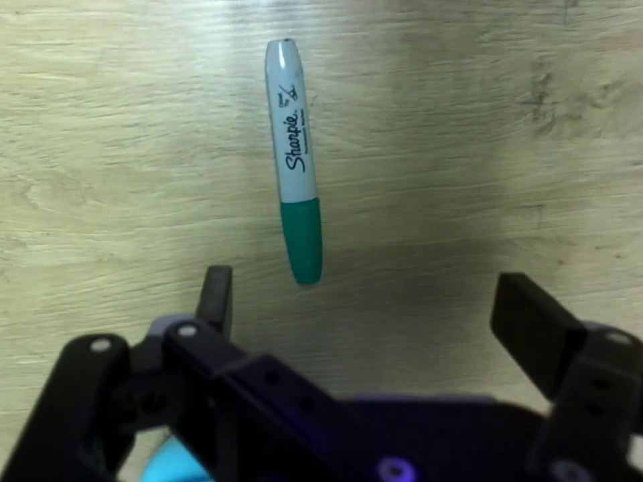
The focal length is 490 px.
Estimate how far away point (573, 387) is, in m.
0.091
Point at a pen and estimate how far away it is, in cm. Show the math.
Location: (295, 161)
Opposite edges: (280, 40), (309, 284)
Size in the image = sqrt((309 - 280)^2 + (284 - 40)^2) = 246 px
True size ≈ 14.2 cm
Depth = focal length * true size / size in the image = 490 * 14.2 / 246 = 28.3 cm
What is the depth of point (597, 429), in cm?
7.9
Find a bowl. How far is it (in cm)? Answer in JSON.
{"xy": [175, 462], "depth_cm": 32.3}
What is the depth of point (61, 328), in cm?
32.1
